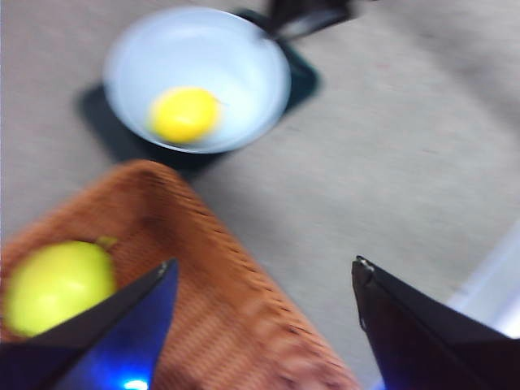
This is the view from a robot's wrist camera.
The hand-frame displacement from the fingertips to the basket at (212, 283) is two inches to the left, five inches down and eight inches forward.
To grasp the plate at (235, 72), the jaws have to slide left.
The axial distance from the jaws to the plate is fifteen inches.
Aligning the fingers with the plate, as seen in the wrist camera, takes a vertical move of two inches up.
